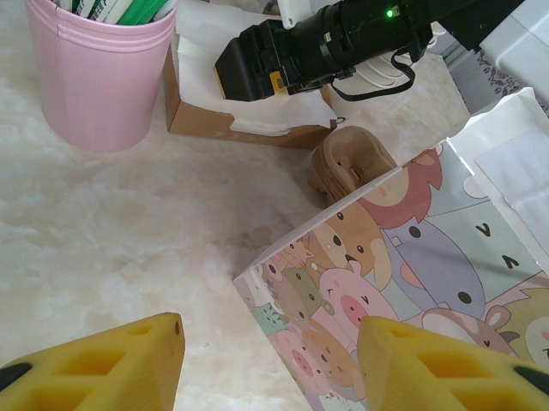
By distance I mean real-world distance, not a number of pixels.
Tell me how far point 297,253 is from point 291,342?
0.369 feet

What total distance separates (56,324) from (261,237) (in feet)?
0.69

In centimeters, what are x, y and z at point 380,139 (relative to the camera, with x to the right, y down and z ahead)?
(18.8, -11.7, 56.7)

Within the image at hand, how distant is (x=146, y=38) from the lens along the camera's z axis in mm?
244

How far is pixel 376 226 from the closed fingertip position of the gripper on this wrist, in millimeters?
101

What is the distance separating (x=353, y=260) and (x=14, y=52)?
1.314 feet

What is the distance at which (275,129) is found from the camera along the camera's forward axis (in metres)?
0.41

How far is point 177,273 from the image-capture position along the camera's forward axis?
33.2cm

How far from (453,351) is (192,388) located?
282 millimetres

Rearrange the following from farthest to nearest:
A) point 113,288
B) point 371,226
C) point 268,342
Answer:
1. point 268,342
2. point 113,288
3. point 371,226

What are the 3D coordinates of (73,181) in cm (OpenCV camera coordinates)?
(-18.9, -2.6, 32.4)

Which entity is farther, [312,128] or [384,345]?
[312,128]

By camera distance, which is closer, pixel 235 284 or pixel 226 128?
pixel 235 284

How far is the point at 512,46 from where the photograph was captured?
215 mm

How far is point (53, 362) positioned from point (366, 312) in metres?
0.18

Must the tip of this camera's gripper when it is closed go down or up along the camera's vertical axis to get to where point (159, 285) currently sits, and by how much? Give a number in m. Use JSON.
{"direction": "down", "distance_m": 0.039}

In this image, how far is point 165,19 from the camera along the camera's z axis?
0.806 ft

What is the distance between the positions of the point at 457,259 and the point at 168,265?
261 mm

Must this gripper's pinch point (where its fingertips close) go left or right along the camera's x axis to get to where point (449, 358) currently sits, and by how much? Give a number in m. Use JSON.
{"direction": "right", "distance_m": 0.037}

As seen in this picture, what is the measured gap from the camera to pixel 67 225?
1.002 feet

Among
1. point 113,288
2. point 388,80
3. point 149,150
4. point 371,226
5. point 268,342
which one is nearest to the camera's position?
point 371,226

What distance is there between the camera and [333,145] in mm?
403

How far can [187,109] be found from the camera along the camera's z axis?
1.171 ft

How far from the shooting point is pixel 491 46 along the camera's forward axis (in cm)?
22.3

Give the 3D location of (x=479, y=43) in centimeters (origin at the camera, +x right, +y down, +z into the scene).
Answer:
(14.3, -11.2, 22.6)

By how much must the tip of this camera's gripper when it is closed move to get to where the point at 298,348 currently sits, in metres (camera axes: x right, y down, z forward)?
(0.026, 0.091, 0.208)

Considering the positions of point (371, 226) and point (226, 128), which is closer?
point (371, 226)
